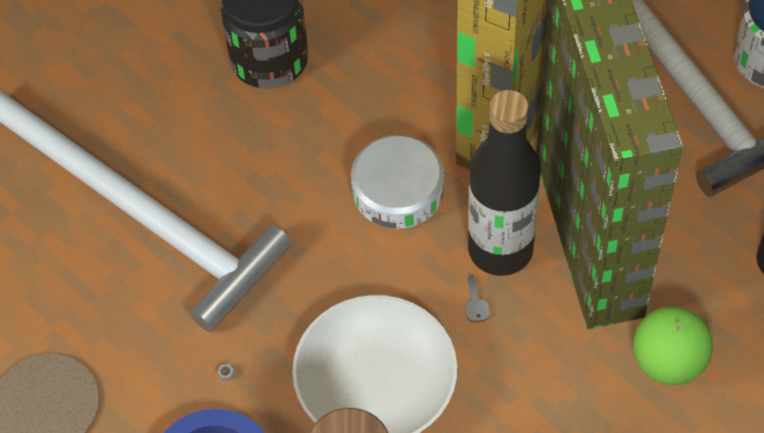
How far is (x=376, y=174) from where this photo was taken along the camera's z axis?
5.115ft

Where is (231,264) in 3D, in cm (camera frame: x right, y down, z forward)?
(-13.5, 4.3, 152.8)

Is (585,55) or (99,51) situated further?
(99,51)

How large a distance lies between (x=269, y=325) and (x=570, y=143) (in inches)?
12.55

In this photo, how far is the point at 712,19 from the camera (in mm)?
1677

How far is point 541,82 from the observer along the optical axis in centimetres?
155.0

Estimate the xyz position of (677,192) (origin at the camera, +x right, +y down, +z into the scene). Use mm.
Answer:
(274, -22, 1580)

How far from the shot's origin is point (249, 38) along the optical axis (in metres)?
1.578

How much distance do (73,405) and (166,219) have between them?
0.620 feet

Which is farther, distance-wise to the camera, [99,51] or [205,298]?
[99,51]

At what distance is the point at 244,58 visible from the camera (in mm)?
1609

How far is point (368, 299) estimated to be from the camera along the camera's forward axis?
1.505 m

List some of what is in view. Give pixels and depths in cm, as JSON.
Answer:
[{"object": "bowl", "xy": [377, 363], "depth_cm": 149.9}, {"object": "box", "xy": [605, 154], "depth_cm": 129.4}]

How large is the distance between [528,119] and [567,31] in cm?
22.3

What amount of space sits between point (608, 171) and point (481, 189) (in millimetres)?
159

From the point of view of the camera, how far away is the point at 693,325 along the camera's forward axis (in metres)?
1.445

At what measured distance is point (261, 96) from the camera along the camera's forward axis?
5.407 ft
